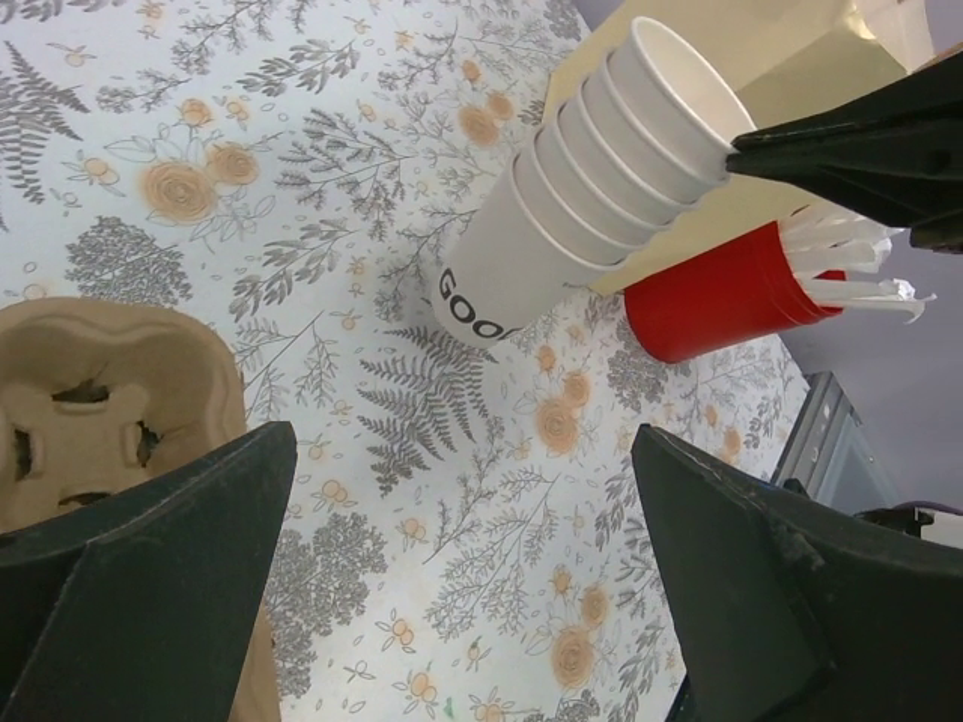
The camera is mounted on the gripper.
### Turning the photo upside down by flipping it top to bottom, on which side would the top cup appear, right or left?
Right

### Does the part of the paper bag at pixel (798, 59) fall inside the left half of the frame?
No

### If the camera swivels sideways, in which direction, left or right, does the top cup get centred before it is lost?
Right

